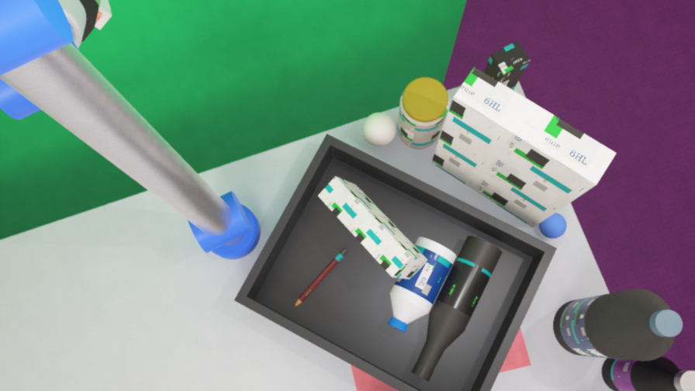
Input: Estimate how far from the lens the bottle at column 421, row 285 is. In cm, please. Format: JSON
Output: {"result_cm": 97.7}
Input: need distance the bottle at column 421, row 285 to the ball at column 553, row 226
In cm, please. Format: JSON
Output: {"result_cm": 23.5}
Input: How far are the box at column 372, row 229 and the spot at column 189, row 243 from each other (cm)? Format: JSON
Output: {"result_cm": 33.4}
